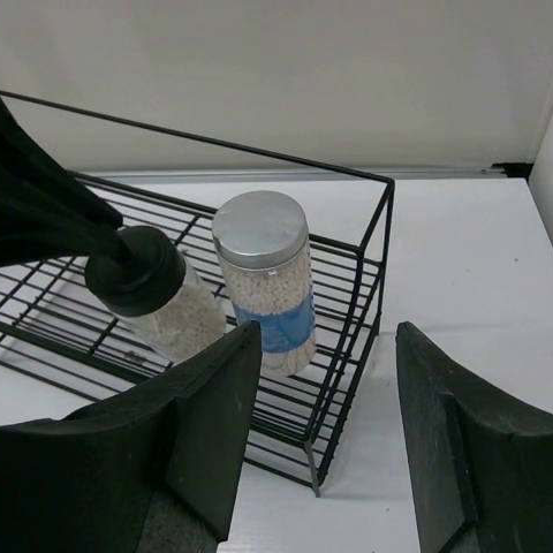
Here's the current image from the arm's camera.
- Please tell me the depth of the jar at (260, 229) as seen from the camera. (Unit: millimeters) Leave out the unit.
= 268
- Is the width of the jar at (260, 229) above 110 millimetres?
= no
- I'm wondering how far the jar at (260, 229) is from the black cap at (135, 287). (Unit: millimeters) Leave out the unit.
= 96
